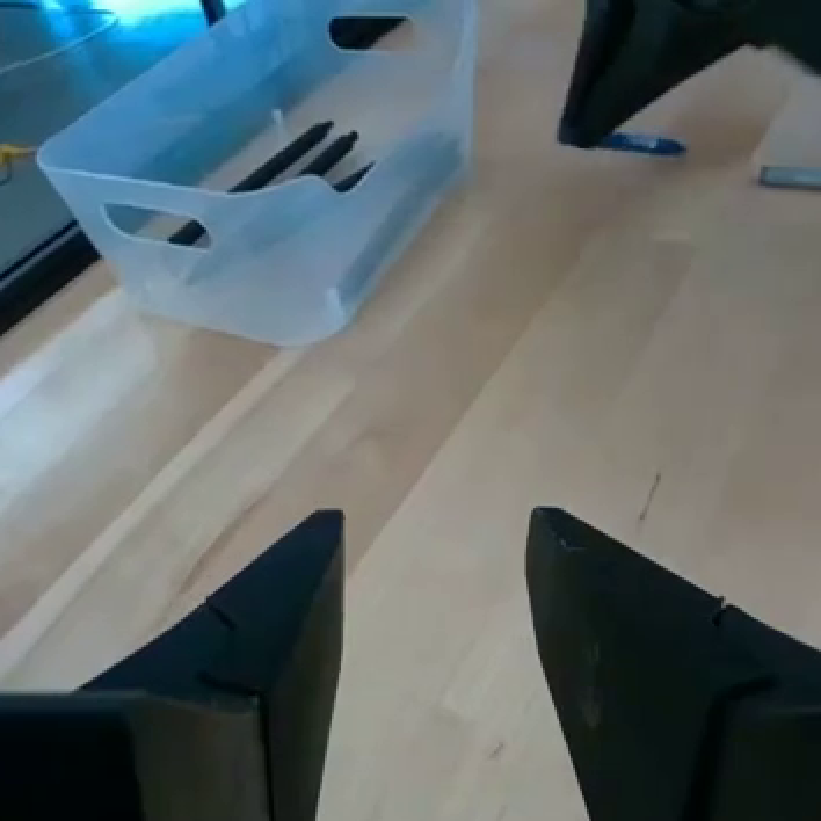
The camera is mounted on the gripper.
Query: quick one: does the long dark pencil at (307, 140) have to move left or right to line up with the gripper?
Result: right
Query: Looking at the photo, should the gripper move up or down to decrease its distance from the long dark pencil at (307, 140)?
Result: up
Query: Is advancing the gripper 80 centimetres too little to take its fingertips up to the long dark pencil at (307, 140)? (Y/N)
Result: N
